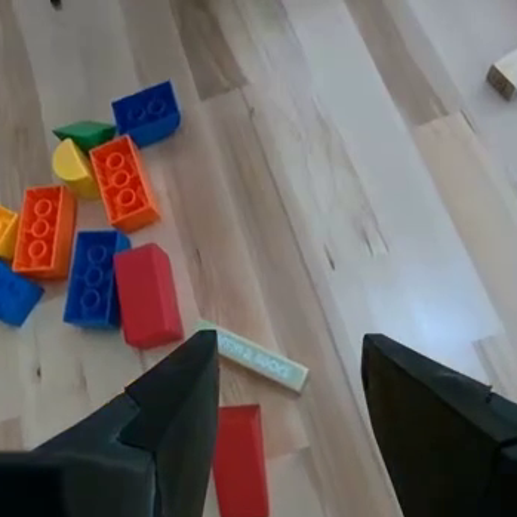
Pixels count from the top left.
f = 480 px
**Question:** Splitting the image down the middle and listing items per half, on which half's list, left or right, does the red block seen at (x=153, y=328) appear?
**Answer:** left

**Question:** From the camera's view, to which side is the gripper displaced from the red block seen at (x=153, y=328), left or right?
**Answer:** right

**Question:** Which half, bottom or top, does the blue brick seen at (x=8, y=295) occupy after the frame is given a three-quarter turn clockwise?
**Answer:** bottom

